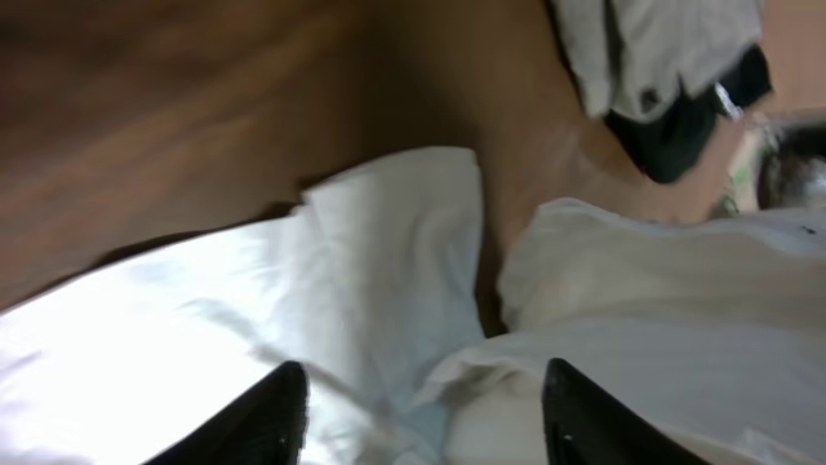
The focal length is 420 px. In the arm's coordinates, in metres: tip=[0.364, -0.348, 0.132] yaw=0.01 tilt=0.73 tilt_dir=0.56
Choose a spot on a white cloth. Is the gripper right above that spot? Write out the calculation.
White cloth: pixel (331, 288)
Where the gripper would land: (243, 278)
Error right in the picture ≈ 0.047 m
Error up in the picture ≈ -0.011 m
Picture right, in the arm's axes = (cos(yaw), sin(yaw)) = (cos(0.01), sin(0.01)) = (1.000, 0.010)
Picture up, in the arm's axes = (-sin(yaw), cos(yaw)) = (-0.010, 1.000)
Move = error right × picture right + error up × picture up = 0.047 × (1.000, 0.010) + (-0.011) × (-0.010, 1.000) = (0.047, -0.011) m
Goal = tip + move = (0.364, -0.348) + (0.047, -0.011) = (0.411, -0.359) m
Length of the move = √(0.047² + (-0.011)²) = 0.048 m
Lined up (within 0.02 m)? 0.048 ≥ 0.02, so no
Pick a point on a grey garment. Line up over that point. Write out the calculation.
Grey garment: pixel (649, 47)
Where the gripper would land: (243, 278)
Error right in the picture ≈ 0.286 m
Error up in the picture ≈ 0.154 m
Picture right, in the arm's axes = (cos(yaw), sin(yaw)) = (cos(0.01), sin(0.01)) = (1.000, 0.010)
Picture up, in the arm's axes = (-sin(yaw), cos(yaw)) = (-0.010, 1.000)
Move = error right × picture right + error up × picture up = 0.286 × (1.000, 0.010) + 0.154 × (-0.010, 1.000) = (0.284, 0.157) m
Goal = tip + move = (0.364, -0.348) + (0.284, 0.157) = (0.648, -0.191) m
Length of the move = √(0.284² + 0.157²) = 0.325 m
Lined up to begin with (within 0.02 m)? 0.325 ≥ 0.02, so no
